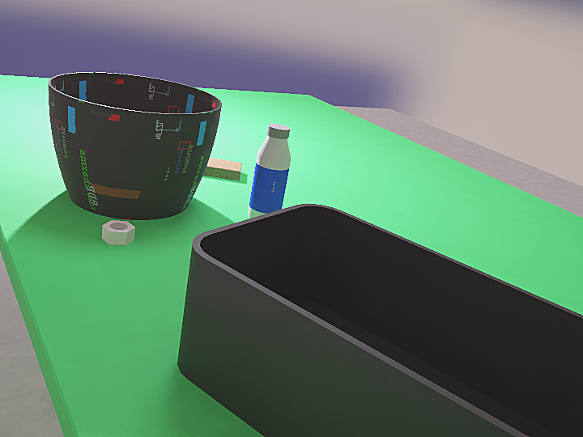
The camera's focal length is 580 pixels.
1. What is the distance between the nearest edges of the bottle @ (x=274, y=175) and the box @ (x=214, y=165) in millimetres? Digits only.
121
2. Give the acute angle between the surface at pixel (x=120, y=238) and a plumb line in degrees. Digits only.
0
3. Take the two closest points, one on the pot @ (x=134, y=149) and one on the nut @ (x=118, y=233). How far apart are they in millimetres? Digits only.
35
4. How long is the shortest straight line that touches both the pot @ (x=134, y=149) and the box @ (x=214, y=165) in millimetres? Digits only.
68
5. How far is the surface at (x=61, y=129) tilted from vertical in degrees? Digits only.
7
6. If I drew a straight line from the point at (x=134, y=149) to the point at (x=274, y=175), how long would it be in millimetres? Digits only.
194
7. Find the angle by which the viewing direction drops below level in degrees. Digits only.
22
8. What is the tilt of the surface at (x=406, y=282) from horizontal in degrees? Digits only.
90
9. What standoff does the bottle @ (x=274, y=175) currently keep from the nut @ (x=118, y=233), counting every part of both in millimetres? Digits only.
183
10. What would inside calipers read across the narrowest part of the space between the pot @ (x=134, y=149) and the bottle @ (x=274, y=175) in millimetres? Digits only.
60
